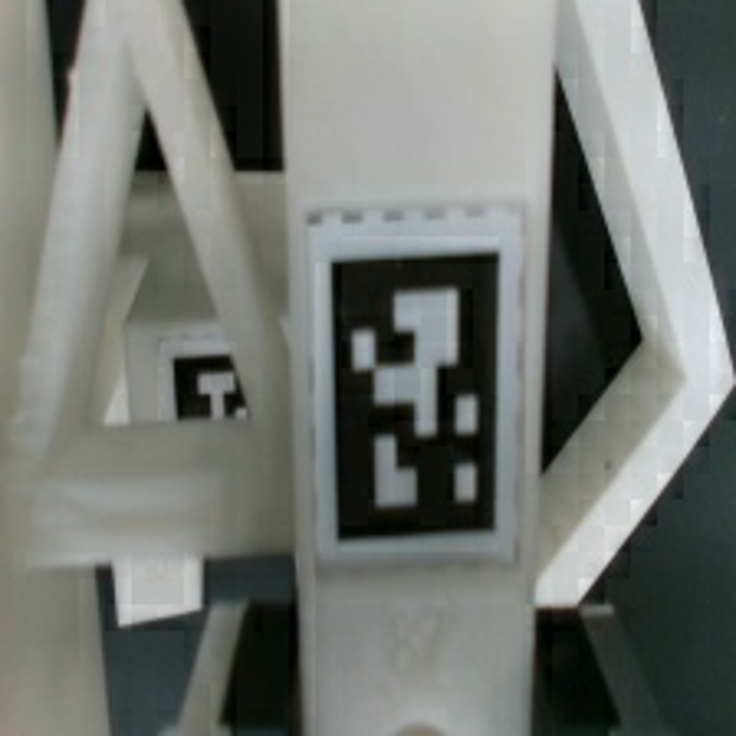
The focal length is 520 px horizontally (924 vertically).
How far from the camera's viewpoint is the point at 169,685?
238 millimetres

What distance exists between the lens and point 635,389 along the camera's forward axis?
237 millimetres

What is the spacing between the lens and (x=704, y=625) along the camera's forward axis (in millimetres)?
292

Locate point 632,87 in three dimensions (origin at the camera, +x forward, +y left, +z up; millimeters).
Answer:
(192, -96, 57)

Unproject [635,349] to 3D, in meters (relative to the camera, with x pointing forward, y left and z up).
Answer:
(0.245, -0.123, 0.003)

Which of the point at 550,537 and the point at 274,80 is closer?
the point at 274,80

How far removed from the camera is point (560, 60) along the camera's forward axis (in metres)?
0.205

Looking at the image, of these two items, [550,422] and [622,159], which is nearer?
[622,159]

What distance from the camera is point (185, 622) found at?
23.4cm

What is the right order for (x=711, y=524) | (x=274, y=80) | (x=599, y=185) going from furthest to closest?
1. (x=711, y=524)
2. (x=599, y=185)
3. (x=274, y=80)

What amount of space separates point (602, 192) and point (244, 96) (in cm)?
14.9

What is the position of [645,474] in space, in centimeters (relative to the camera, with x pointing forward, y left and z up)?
(22.9, -12.0, -2.8)

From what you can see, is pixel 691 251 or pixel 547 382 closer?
pixel 691 251

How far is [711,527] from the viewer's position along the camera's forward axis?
0.916 feet

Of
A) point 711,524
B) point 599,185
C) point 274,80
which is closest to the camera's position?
point 274,80

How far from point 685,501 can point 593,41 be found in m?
0.161

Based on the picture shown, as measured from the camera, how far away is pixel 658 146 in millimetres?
199

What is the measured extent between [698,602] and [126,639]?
11.59 inches

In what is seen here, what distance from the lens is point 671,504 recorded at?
271 mm

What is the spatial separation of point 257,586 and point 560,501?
0.141 metres

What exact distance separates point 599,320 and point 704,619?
134 mm

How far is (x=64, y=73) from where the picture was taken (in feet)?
0.596

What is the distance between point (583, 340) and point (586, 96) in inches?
2.60
